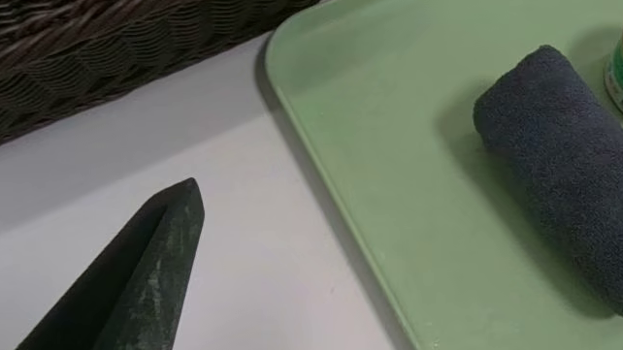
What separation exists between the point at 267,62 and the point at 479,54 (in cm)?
12.0

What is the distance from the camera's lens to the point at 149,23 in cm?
29.3

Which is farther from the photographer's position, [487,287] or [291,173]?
[291,173]

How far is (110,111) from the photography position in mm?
362

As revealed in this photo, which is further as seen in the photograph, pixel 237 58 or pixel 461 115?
pixel 237 58

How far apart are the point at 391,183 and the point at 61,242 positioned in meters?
0.170

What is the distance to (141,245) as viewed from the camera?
10.3cm

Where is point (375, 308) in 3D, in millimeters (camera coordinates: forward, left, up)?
(301, -32, -66)

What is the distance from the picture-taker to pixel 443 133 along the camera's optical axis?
0.335 metres

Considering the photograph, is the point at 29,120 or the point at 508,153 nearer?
the point at 508,153

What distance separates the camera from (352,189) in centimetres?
32.6

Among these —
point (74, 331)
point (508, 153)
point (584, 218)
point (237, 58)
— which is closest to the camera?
point (74, 331)

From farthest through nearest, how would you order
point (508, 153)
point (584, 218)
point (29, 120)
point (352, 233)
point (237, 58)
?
1. point (237, 58)
2. point (29, 120)
3. point (352, 233)
4. point (508, 153)
5. point (584, 218)

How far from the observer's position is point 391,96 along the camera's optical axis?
0.348 m

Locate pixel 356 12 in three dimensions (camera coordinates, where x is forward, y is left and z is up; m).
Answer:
(0.372, -0.028, 0.094)

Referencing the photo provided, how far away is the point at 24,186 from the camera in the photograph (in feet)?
1.137

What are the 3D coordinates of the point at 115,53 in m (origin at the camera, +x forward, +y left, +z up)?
(0.315, 0.091, 0.057)

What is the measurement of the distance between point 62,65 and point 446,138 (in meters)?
0.189

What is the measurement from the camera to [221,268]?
31.7cm

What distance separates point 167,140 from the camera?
35.1cm

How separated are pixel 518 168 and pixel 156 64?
7.76 inches

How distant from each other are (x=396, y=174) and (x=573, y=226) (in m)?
0.096

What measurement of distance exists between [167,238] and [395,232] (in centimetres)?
21.8
